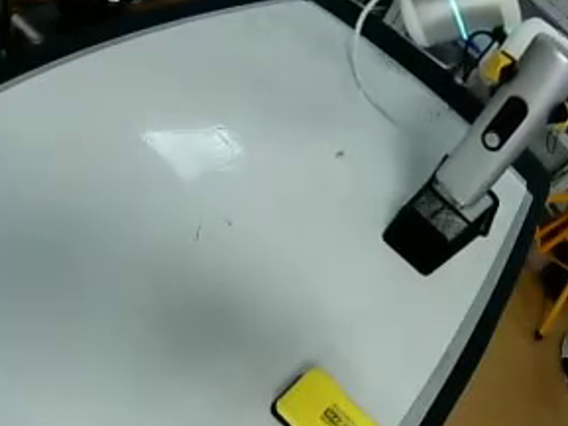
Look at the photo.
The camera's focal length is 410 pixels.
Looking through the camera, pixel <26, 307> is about 28.4 cm away.
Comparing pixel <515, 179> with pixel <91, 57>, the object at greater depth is pixel <515, 179>.
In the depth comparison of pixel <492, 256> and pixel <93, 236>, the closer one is pixel <93, 236>.
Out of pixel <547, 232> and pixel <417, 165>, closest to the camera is pixel <417, 165>.
